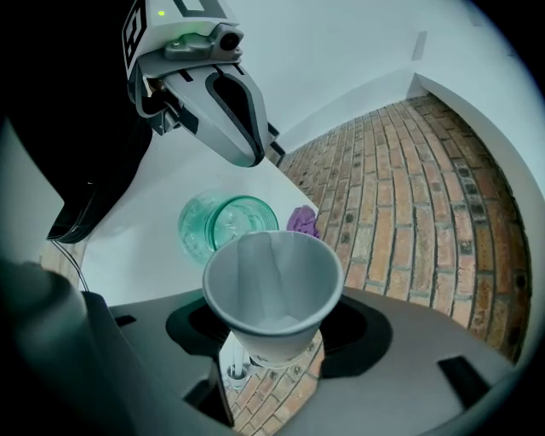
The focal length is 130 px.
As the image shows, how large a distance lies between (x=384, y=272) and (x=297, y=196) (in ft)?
1.22

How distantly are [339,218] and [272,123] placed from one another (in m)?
1.28

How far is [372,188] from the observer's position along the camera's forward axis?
40.2 centimetres

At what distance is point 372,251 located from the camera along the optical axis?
1.012 feet

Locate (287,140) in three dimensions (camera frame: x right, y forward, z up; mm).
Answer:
(138, 1274, 860)

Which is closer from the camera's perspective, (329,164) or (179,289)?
(179,289)

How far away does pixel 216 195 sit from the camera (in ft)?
1.02

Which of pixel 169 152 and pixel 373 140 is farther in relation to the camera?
pixel 373 140

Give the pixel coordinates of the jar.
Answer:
[224,226]

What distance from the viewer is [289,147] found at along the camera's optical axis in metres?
1.32

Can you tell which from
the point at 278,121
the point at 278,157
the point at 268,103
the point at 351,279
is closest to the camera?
the point at 351,279

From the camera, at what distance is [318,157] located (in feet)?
2.68

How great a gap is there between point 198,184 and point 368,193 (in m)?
0.54

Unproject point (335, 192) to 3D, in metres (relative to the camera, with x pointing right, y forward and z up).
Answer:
(0.269, 0.537, 0.119)

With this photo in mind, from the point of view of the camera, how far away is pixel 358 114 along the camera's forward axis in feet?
2.27

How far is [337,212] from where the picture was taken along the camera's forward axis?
0.47 metres

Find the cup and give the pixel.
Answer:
(272,289)

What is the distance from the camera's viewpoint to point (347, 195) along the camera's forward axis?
0.47 metres

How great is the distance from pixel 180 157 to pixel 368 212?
0.57 meters
